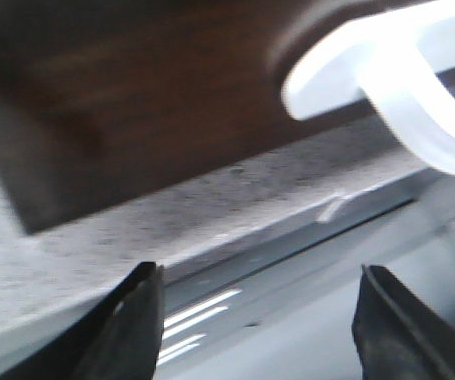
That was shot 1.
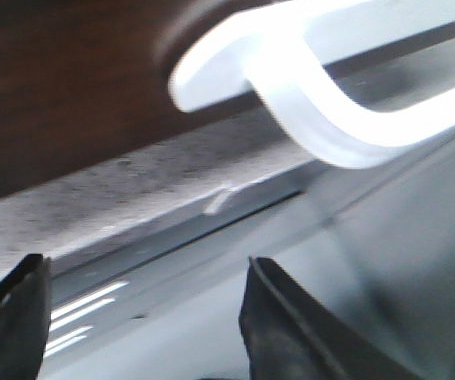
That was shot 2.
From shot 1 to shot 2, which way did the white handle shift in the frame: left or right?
left

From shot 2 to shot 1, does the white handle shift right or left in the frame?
right

